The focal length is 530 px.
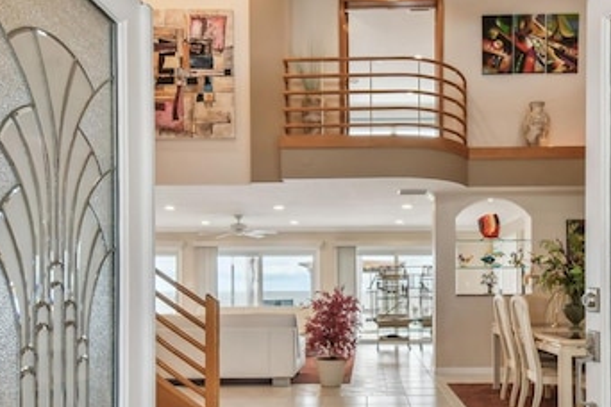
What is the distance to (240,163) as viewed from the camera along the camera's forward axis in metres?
6.04

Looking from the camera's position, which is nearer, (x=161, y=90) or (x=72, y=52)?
(x=72, y=52)

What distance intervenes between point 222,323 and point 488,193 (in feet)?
11.3

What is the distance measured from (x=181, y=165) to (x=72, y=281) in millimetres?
4723

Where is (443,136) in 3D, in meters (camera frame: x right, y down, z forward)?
(1.56, -0.73, 5.85)

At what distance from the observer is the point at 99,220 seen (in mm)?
1628

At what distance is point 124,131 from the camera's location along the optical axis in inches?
67.5

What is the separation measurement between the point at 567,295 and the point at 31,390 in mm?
3517

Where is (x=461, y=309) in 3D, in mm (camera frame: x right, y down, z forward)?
(1933, 1312, 6203)

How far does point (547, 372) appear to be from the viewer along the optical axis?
3.58 m

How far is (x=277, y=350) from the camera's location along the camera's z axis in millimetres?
5423

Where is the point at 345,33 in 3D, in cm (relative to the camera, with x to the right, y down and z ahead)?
(53, -202, 662)

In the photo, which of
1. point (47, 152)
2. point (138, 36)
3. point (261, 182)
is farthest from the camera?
point (261, 182)

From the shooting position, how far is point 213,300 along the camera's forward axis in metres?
3.96

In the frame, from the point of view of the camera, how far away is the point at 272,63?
19.9 feet

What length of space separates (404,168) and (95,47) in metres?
4.06

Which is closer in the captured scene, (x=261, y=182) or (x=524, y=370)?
(x=524, y=370)

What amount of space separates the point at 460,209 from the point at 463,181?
67cm

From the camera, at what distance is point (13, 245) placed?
131cm

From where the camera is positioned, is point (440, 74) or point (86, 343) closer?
point (86, 343)

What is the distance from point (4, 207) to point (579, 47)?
6780 mm

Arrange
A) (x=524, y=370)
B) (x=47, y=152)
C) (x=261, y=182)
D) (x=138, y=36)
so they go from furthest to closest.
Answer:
1. (x=261, y=182)
2. (x=524, y=370)
3. (x=138, y=36)
4. (x=47, y=152)

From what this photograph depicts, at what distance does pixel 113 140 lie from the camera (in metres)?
1.72
